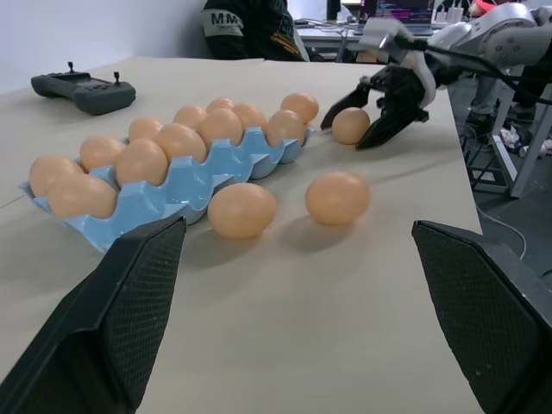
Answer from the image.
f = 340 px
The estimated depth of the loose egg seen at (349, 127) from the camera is 14.4in.
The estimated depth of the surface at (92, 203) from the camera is 8.9in.
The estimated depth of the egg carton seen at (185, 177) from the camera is 10.4in.
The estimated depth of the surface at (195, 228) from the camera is 10.2in.
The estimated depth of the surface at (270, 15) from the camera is 39.9in.
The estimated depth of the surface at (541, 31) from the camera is 13.3in.
